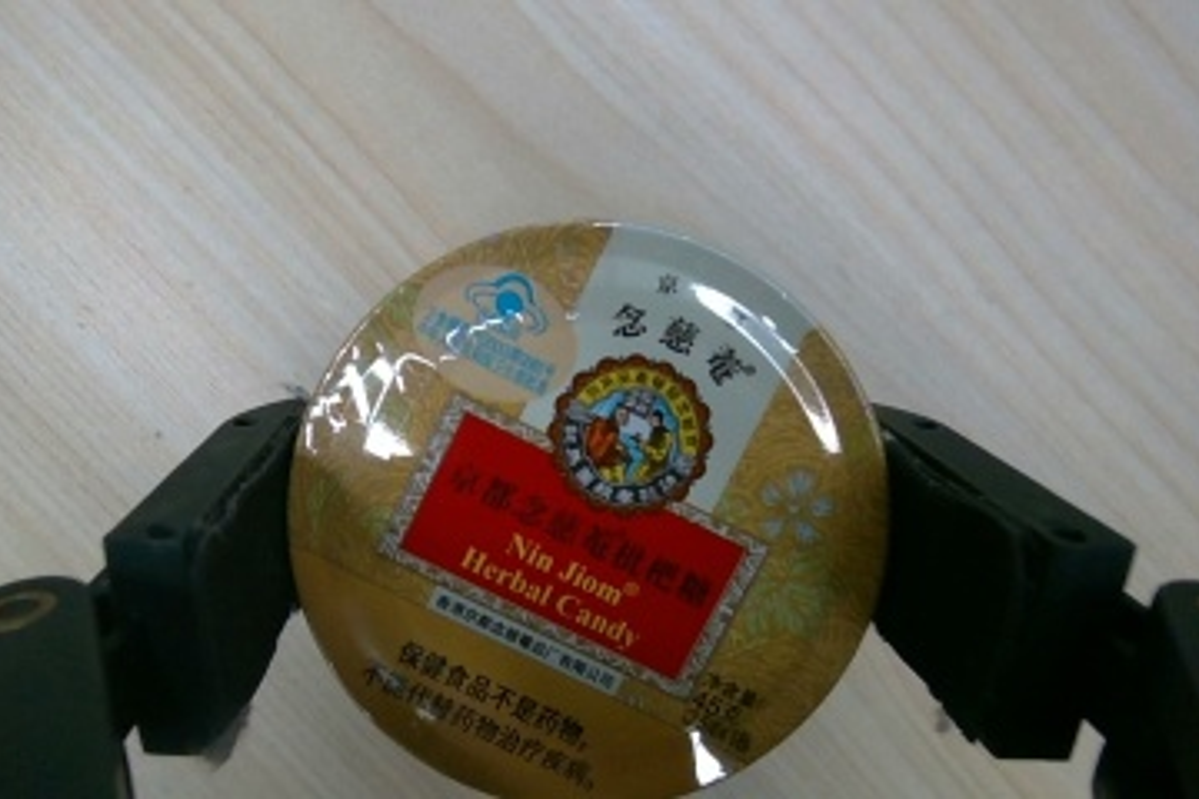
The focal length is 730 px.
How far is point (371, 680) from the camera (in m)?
0.075
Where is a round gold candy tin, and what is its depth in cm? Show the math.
Position in the image: (591, 514)
Edge pixels: (291, 509), (884, 509)
Size in pixels = 884 - 291 = 593 px
Real size ≈ 6.0 cm
Depth = focal length · real size / size in pixels = 730 · 6.0 / 593 = 7.4 cm
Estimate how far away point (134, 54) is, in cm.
13.4
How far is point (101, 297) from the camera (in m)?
0.136
